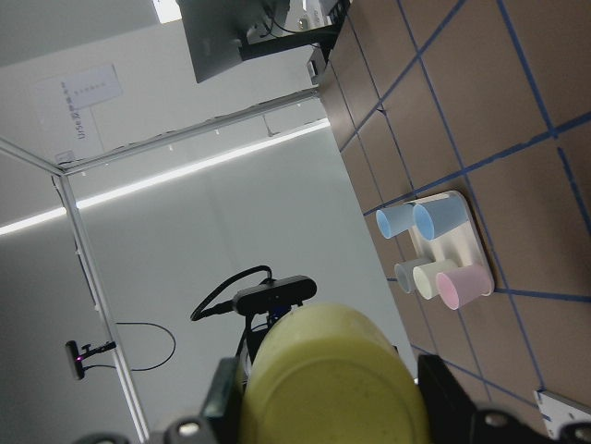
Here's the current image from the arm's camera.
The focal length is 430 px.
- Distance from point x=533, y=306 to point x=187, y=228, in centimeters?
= 215.0
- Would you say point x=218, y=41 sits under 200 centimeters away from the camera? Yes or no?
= Yes
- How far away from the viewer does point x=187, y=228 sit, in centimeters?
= 260.3
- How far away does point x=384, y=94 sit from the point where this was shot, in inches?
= 40.0
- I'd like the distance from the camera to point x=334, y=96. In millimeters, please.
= 1359
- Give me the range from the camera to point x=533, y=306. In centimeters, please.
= 74.2
